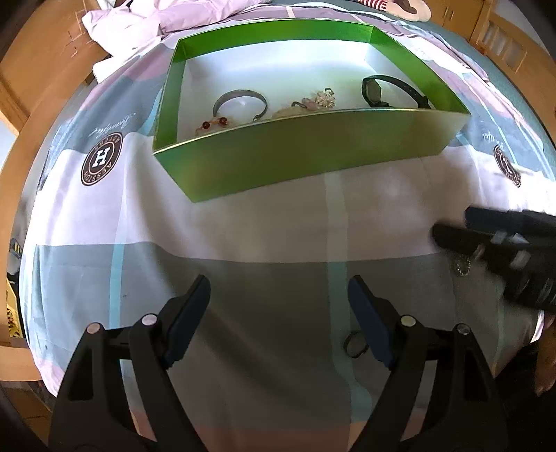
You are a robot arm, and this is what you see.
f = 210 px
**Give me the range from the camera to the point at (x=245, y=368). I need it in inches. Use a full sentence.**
Relative to the camera, the point at (x=245, y=368) sits at a depth of 4.9 in.

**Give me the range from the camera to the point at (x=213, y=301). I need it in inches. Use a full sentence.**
Relative to the camera, the point at (x=213, y=301) sits at a depth of 5.6 in.

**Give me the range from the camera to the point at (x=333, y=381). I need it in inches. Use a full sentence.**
Relative to the camera, the point at (x=333, y=381) sits at a depth of 4.7 in.

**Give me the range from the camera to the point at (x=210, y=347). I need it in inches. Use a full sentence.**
Relative to the camera, the point at (x=210, y=347) sits at a depth of 5.1 in.

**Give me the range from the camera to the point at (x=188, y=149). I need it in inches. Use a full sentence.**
Relative to the camera, the point at (x=188, y=149) sits at a depth of 4.4 in.

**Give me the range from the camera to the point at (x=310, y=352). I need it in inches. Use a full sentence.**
Relative to the camera, the point at (x=310, y=352) sits at a depth of 5.1 in.

